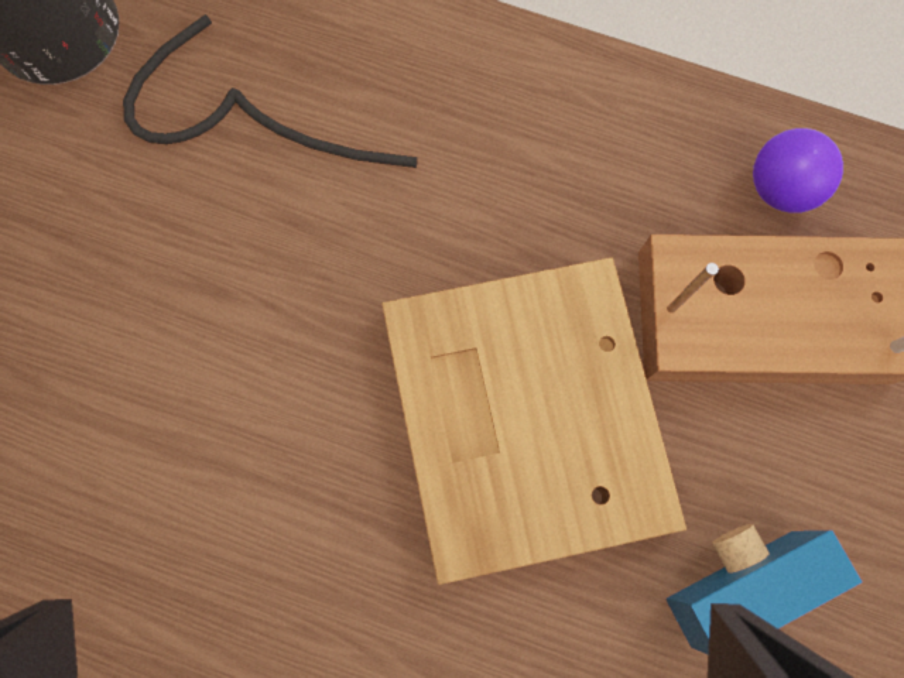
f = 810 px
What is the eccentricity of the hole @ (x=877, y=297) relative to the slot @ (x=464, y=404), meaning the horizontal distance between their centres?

195 mm

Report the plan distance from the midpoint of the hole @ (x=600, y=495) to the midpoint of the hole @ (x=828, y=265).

151 mm

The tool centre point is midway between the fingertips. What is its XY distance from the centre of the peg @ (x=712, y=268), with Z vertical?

159 mm

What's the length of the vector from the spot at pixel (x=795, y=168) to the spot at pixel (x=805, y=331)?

75 mm

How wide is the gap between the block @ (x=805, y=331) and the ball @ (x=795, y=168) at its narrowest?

16 mm

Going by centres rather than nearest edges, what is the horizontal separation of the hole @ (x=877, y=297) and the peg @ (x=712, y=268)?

95 mm

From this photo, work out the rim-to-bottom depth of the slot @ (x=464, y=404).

4 mm

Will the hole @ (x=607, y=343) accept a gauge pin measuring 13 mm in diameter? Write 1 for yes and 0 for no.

0

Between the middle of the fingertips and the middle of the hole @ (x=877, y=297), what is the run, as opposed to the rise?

239 mm

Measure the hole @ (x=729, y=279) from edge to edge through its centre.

15 mm

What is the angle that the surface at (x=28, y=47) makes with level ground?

90°

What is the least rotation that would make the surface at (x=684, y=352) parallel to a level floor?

0°

